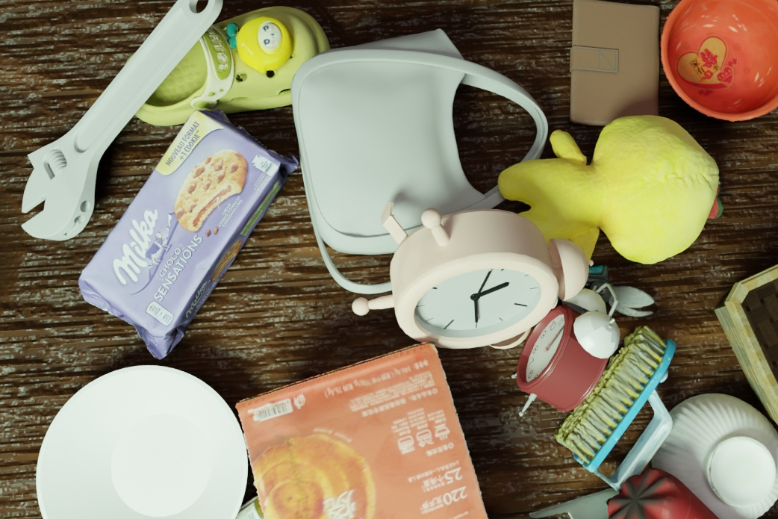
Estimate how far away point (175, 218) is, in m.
0.570
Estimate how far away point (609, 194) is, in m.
0.555
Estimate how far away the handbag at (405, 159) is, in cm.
61.2
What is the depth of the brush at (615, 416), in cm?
60.3
